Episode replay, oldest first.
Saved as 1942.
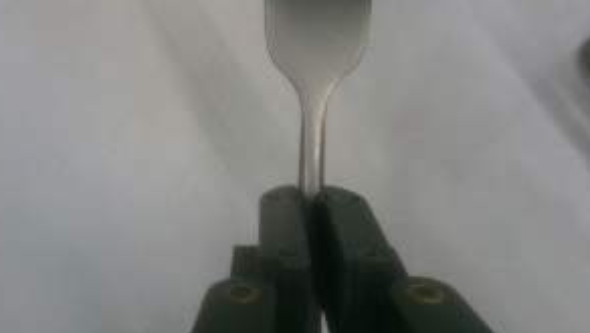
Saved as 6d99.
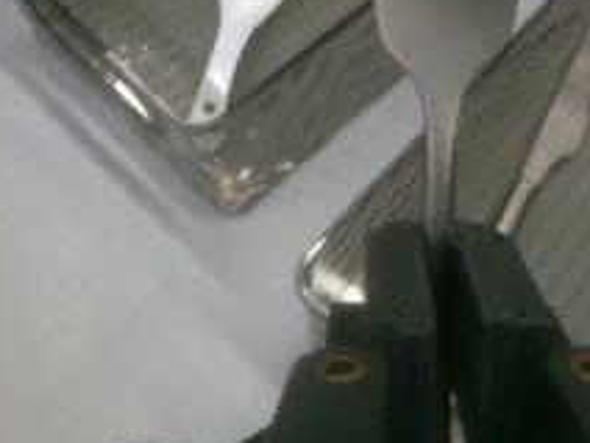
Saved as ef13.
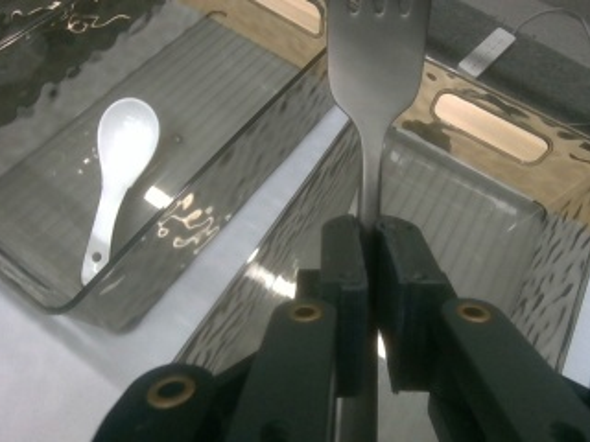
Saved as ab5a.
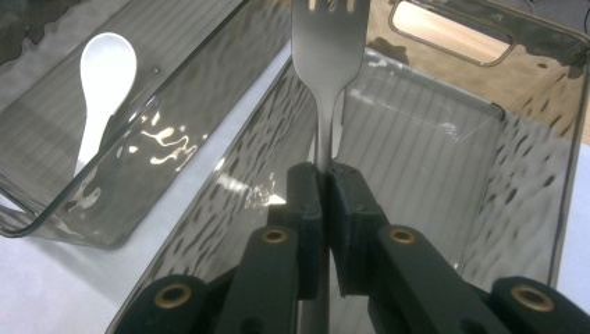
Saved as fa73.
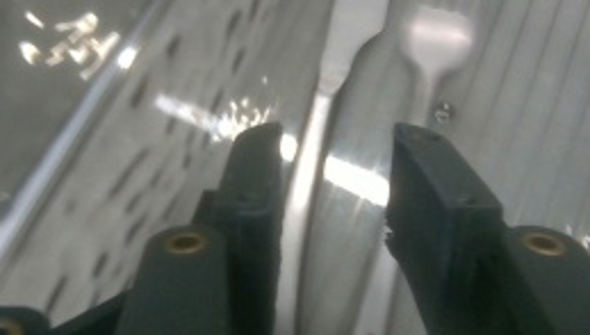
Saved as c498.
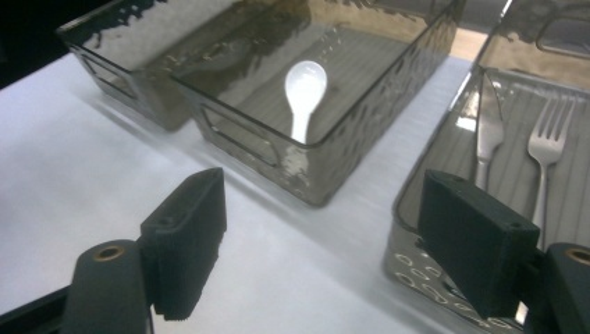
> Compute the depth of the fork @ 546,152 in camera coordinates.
24.8 centimeters
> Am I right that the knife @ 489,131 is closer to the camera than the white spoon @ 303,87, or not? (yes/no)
yes
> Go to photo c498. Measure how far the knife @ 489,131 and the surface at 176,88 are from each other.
29.2 centimeters
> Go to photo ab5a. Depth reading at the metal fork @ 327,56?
11.0 centimeters
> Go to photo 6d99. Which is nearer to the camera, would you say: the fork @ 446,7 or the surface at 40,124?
the fork @ 446,7
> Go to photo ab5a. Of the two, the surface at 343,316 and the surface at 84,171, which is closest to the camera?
the surface at 84,171
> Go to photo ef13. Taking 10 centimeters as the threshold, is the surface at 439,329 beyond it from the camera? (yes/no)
no
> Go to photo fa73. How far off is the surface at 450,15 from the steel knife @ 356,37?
3.9 centimeters
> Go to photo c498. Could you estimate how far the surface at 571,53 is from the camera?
27.2 centimeters
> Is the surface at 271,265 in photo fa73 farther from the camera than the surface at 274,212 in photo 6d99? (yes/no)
no
